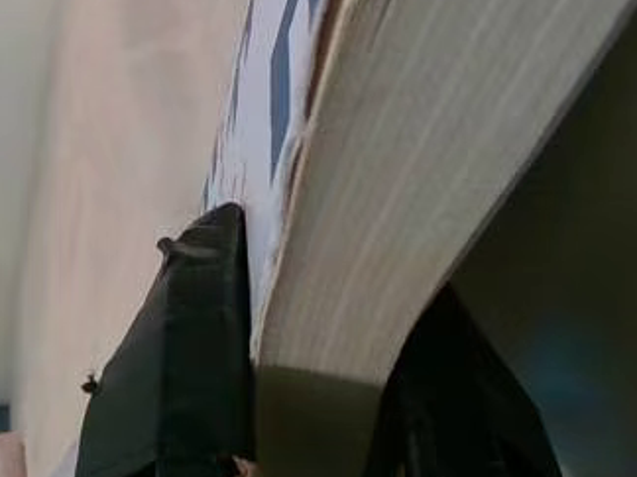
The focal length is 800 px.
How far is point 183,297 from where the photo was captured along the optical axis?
0.236 feet

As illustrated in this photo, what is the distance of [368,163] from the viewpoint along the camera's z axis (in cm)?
6.2

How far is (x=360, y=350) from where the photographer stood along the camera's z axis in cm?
7.1

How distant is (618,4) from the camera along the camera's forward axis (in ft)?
0.195

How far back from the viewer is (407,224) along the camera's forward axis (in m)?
0.065

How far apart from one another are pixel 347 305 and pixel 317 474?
2.0cm

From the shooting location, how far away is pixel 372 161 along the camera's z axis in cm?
6.2

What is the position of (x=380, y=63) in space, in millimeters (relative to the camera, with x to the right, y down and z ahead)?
(4, -13, 59)

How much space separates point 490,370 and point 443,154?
0.020 metres

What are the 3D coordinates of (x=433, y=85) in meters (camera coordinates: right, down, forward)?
(0.008, -0.011, 0.060)

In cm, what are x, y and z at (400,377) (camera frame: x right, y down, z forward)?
(0.6, 1.1, 7.0)

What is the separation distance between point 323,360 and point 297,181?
0.056 feet

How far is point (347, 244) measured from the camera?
66 millimetres

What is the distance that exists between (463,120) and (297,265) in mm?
18

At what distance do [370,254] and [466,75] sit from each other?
16 mm

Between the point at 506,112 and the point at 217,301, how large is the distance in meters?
0.029

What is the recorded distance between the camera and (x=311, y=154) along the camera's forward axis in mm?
61

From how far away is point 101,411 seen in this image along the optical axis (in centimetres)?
6.8
